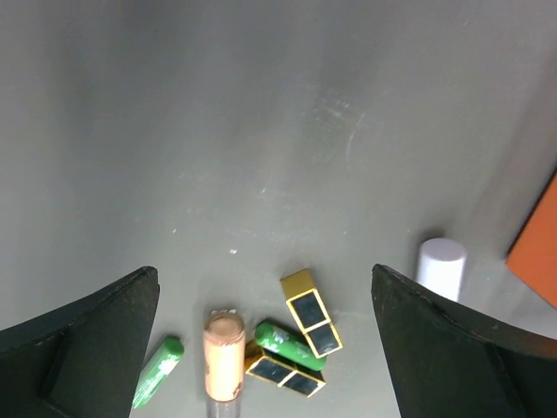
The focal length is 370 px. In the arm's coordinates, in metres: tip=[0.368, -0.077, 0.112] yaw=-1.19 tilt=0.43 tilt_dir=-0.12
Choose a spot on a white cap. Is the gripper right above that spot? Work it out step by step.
White cap: pixel (442, 256)
Spot straight below the gripper: (232, 186)
Gap right in the picture ~ 0.148 m
Gap up in the picture ~ -0.060 m
Picture right, in the arm's axes = (cos(yaw), sin(yaw)) = (cos(-1.19), sin(-1.19)) = (0.372, -0.928)
Picture up, in the arm's axes = (-sin(yaw), cos(yaw)) = (0.928, 0.372)
Move = gap right * picture right + gap up * picture up = 0.148 * (0.372, -0.928) + (-0.060) * (0.928, 0.372) = (-0.001, -0.160) m
Goal = tip + move = (0.368, -0.077) + (-0.001, -0.160) = (0.367, -0.237) m
Distance to move = sqrt((-0.001)**2 + (-0.160)**2) = 0.160 m
Lined up (within 0.02 m)? 0.160 >= 0.02, so no
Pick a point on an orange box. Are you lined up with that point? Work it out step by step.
Orange box: pixel (533, 256)
Spot straight below the gripper: (232, 186)
Gap right in the picture ~ 0.230 m
Gap up in the picture ~ -0.072 m
Picture right, in the arm's axes = (cos(yaw), sin(yaw)) = (cos(-1.19), sin(-1.19)) = (0.372, -0.928)
Picture up, in the arm's axes = (-sin(yaw), cos(yaw)) = (0.928, 0.372)
Move = gap right * picture right + gap up * picture up = 0.230 * (0.372, -0.928) + (-0.072) * (0.928, 0.372) = (0.019, -0.240) m
Goal = tip + move = (0.368, -0.077) + (0.019, -0.240) = (0.387, -0.317) m
Distance to move = sqrt(0.019**2 + (-0.240)**2) = 0.241 m
Lined up (within 0.02 m)? 0.241 >= 0.02, so no
